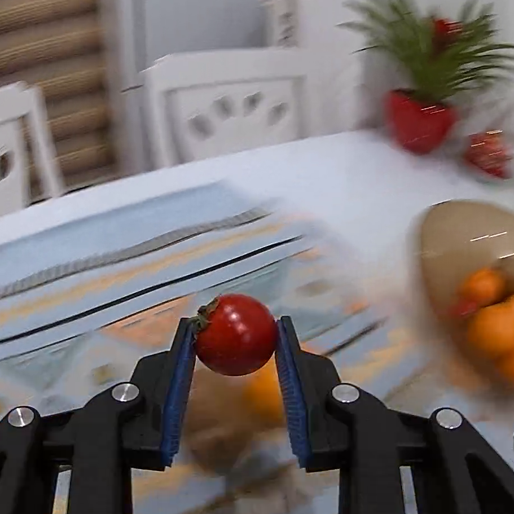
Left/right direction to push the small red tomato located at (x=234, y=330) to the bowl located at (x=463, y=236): right.
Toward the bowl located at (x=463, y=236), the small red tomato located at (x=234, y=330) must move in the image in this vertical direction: up.
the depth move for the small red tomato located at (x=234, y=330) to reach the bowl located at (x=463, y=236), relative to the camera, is farther
